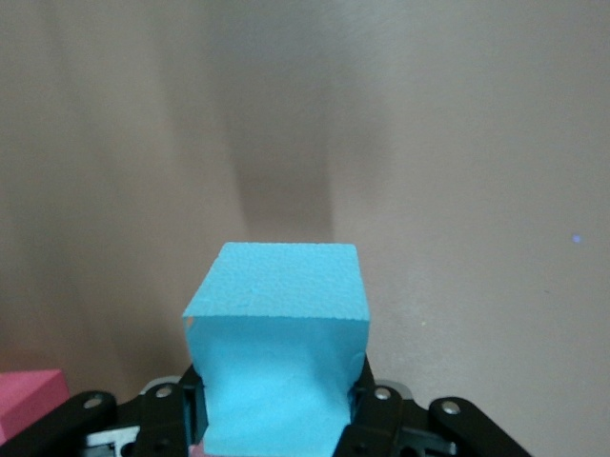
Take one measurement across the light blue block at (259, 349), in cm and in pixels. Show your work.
True size: about 5.7 cm
Endpoints: (190, 349), (365, 349)
Apparent size = 365 - 190 = 175 px
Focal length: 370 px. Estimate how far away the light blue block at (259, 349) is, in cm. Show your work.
Distance from the camera = focal length * true size / apparent size = 370 * 5.7 / 175 = 12.1 cm
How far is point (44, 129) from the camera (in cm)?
27.5
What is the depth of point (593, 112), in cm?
22.8
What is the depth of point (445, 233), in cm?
25.5
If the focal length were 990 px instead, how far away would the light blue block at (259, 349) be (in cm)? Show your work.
Distance from the camera = focal length * true size / apparent size = 990 * 5.7 / 175 = 32.2 cm
